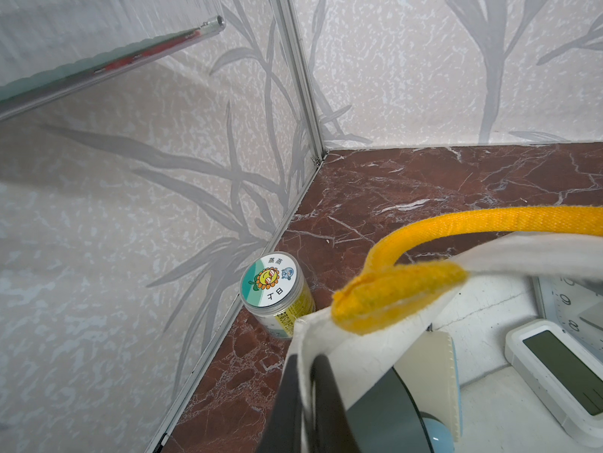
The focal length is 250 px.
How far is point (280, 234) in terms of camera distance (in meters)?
0.509

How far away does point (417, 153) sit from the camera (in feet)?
1.824

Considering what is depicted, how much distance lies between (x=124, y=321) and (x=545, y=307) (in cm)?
48.4

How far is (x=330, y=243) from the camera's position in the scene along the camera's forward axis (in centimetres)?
45.2

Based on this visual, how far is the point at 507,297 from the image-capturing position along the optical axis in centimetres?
28.7

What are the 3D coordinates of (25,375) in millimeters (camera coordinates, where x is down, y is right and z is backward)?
(135, -267, -255)

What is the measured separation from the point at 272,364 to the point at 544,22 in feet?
2.127

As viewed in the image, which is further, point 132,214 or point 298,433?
point 132,214

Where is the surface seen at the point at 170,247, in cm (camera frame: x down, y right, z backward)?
(2.8, -18.8, -37.1)

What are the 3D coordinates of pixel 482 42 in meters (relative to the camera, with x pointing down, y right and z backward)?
(-0.308, 0.324, -0.440)

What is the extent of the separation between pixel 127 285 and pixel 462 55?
25.68 inches

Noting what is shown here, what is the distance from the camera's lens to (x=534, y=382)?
22.7 centimetres

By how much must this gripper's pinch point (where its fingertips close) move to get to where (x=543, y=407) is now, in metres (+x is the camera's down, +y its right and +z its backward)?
(0.102, 0.215, -0.126)

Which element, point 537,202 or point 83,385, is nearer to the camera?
point 83,385

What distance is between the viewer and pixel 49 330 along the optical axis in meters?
0.266

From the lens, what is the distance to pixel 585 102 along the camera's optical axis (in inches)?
17.10

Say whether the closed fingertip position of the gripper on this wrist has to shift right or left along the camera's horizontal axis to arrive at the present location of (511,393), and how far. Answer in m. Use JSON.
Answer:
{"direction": "right", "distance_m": 0.197}

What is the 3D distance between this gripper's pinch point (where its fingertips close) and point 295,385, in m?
0.019

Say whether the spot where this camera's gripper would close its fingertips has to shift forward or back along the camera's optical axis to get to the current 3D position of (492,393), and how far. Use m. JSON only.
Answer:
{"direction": "forward", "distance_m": 0.145}

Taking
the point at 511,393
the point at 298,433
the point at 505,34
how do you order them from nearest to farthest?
the point at 298,433 < the point at 511,393 < the point at 505,34

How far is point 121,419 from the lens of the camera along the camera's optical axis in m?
0.333

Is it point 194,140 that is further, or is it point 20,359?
point 194,140

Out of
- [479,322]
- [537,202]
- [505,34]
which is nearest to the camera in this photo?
[479,322]

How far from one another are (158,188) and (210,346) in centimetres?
26.1

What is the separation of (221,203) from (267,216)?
134 millimetres

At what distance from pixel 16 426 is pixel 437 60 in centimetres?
75.8

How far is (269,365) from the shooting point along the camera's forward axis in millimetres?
340
